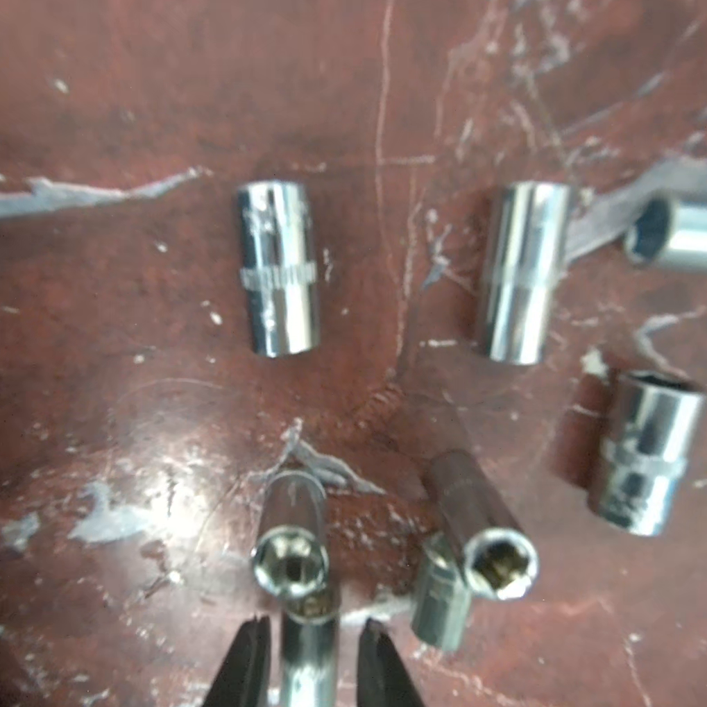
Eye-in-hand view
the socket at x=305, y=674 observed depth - 96mm
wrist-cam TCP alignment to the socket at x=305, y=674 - 1mm left / 6mm down
